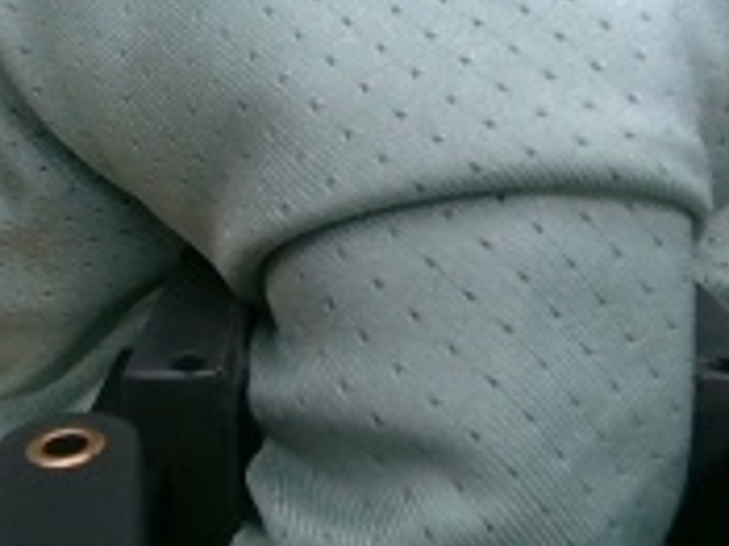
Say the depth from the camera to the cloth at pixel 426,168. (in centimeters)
6.8

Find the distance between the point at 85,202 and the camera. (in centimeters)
8.7

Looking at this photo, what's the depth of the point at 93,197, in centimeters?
8.7

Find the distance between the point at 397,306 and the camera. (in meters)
0.069

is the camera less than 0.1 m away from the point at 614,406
Yes.

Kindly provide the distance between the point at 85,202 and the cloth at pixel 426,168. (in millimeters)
37

